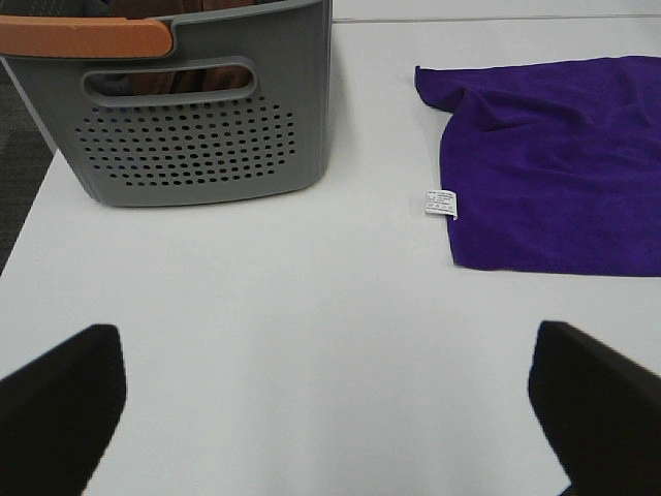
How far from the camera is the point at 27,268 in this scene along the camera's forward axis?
43.5cm

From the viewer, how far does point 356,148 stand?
528 mm

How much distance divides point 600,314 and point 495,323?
0.275 feet

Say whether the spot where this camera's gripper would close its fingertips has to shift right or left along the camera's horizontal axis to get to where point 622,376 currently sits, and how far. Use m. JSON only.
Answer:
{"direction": "right", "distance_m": 0.052}

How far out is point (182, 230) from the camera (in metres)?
0.460

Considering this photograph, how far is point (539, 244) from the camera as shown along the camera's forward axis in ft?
1.469

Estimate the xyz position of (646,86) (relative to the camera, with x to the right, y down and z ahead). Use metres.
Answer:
(0.353, -0.155, 0.572)

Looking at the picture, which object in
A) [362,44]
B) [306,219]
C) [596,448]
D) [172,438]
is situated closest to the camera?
[596,448]

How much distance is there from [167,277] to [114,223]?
84 mm

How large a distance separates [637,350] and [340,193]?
272 millimetres

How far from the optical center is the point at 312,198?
0.484 m

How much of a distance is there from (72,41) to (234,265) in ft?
0.668

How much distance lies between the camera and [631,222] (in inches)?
18.15

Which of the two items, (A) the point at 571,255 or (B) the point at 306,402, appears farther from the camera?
(A) the point at 571,255

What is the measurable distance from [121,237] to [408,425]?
0.953 feet

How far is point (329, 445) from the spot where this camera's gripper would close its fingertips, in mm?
250

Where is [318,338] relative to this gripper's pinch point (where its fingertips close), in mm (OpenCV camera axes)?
(-8, 55, 271)

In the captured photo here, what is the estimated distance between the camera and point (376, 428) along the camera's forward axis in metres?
0.350

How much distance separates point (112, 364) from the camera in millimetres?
113

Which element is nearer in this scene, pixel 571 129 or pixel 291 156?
pixel 291 156

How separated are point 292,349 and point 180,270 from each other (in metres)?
0.123

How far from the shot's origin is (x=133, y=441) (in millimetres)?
345

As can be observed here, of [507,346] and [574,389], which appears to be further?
[507,346]

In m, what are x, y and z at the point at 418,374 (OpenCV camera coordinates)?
(0.066, 0.109, 0.373)

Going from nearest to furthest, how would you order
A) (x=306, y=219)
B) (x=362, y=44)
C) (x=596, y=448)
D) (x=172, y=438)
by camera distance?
(x=596, y=448), (x=172, y=438), (x=306, y=219), (x=362, y=44)

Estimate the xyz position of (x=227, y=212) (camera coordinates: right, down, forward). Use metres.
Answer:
(-0.094, -0.012, 0.474)

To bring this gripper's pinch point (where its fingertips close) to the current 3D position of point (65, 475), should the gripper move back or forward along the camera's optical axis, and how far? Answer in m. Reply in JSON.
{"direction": "back", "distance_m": 0.025}
